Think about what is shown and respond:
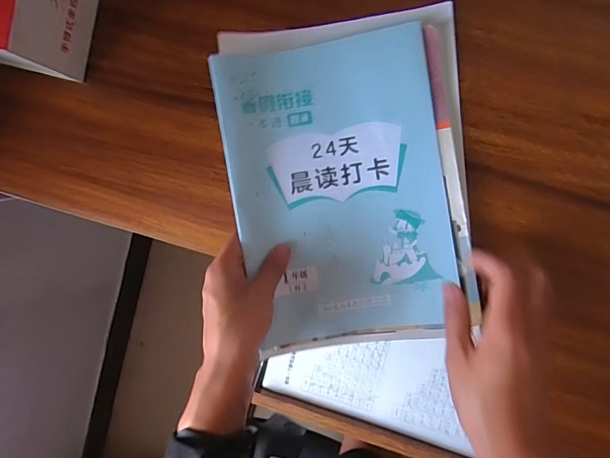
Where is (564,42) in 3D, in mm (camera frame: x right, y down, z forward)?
(220, -158, 351)

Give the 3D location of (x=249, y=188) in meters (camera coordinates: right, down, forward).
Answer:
(-0.049, -0.035, 0.364)

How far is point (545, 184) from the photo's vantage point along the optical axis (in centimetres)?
36.1

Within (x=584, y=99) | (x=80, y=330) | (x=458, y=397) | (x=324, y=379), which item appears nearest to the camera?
(x=458, y=397)

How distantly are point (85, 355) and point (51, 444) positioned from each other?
21.6cm

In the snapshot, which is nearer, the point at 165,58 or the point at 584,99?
the point at 584,99

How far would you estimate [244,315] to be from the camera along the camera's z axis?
315mm

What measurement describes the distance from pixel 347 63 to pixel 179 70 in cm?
16.2

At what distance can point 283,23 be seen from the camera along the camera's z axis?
1.283 ft

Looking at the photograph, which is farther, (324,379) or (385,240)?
(324,379)

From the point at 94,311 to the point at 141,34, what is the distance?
0.854 meters

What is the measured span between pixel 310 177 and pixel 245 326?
5.65 inches

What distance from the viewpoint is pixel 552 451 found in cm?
26.4

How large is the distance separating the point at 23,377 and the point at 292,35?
36.50 inches

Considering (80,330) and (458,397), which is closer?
(458,397)

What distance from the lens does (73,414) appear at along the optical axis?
1.074 m

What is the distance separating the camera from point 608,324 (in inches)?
14.14

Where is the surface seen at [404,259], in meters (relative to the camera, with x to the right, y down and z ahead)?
(0.089, 0.027, 0.370)

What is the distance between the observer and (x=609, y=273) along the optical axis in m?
0.359

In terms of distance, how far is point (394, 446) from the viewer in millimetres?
504

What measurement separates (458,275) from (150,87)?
0.335 m

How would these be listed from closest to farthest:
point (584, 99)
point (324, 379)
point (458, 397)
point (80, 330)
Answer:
point (458, 397), point (584, 99), point (324, 379), point (80, 330)

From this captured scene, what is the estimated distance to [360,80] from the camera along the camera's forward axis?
0.364 meters
